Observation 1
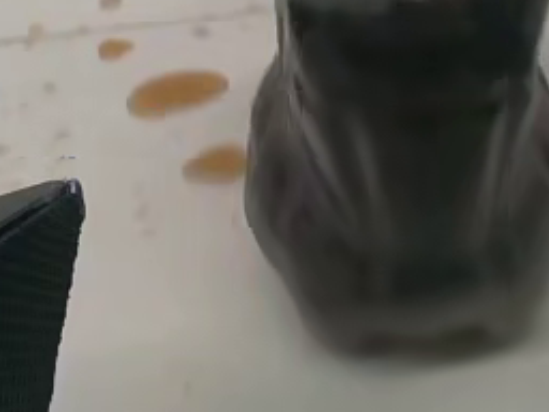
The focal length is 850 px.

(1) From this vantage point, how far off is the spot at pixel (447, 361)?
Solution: ~15.1 cm
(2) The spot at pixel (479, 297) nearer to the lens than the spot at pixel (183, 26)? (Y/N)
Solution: Y
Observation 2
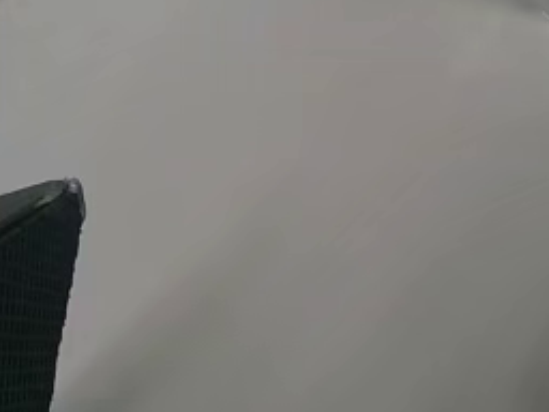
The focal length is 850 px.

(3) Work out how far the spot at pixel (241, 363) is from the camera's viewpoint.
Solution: ~15.3 cm
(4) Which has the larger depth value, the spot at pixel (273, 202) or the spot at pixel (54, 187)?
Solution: the spot at pixel (273, 202)
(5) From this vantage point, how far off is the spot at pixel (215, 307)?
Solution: ~16.3 cm
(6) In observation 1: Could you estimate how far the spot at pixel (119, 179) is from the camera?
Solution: ~19.7 cm
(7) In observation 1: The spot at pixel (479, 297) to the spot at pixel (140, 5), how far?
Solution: ~14.0 cm
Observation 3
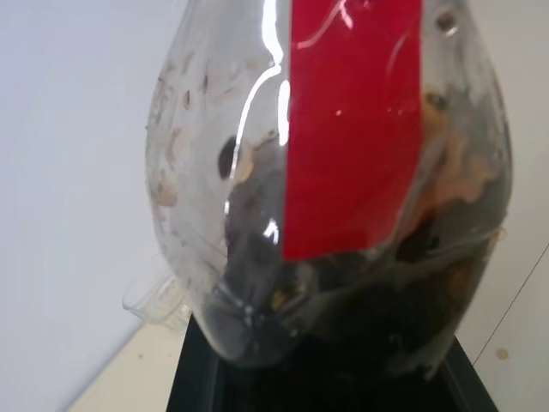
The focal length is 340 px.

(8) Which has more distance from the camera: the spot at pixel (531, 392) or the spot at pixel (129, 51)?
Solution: the spot at pixel (129, 51)
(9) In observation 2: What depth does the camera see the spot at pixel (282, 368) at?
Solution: ~15.3 cm
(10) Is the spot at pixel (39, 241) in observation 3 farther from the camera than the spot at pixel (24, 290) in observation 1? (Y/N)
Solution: Y
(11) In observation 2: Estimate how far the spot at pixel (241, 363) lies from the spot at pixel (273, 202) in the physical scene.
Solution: ~4.3 cm
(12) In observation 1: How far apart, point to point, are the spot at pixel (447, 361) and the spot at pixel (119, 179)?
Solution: ~8.7 cm
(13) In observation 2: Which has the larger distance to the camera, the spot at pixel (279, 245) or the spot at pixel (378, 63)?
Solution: the spot at pixel (378, 63)
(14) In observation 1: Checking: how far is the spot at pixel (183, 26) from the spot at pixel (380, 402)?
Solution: ~12.5 cm
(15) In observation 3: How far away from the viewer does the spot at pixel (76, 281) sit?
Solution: ~46.2 cm
